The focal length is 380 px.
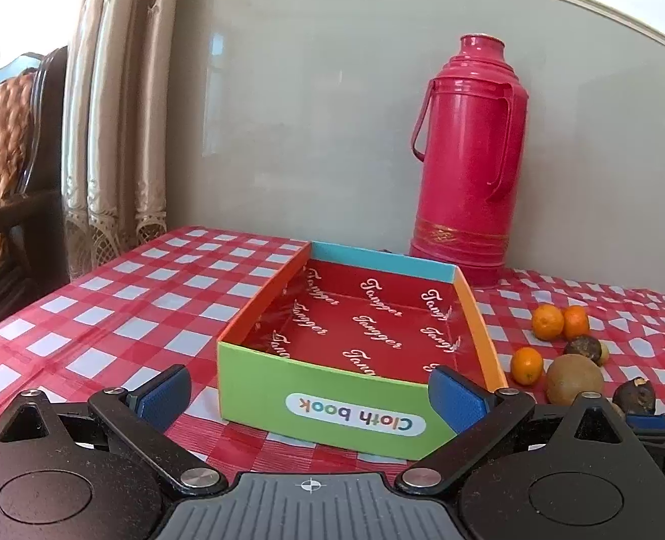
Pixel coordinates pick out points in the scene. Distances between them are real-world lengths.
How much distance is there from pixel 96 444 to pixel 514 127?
445mm

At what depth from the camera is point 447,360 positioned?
29.0 centimetres

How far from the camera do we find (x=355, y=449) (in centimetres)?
18.8

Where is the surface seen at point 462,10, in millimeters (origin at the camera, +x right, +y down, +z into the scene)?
(214, -415, 475)

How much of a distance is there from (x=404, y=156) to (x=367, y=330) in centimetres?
34.0

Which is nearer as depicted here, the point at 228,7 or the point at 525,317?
the point at 525,317

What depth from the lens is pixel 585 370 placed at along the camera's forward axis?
22.1cm

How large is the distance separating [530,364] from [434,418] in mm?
131

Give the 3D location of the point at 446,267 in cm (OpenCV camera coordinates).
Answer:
(11.3, -0.3, 36.2)

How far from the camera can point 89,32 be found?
0.429 meters

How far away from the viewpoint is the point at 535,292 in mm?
456

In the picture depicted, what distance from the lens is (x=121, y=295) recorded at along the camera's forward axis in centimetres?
33.2

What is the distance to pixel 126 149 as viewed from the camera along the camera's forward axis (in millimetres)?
538

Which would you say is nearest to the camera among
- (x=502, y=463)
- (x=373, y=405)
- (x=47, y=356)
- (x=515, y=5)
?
(x=502, y=463)

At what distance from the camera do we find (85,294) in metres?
0.321

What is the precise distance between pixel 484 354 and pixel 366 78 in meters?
0.475

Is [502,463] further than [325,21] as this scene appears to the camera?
No

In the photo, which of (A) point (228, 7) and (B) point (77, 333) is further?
(A) point (228, 7)

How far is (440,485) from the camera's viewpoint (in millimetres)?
58

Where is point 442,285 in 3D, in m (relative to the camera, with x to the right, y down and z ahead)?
(0.111, 0.015, 0.368)

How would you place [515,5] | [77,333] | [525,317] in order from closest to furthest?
[77,333]
[525,317]
[515,5]

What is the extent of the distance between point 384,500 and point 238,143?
620mm

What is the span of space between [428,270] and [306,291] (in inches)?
4.89
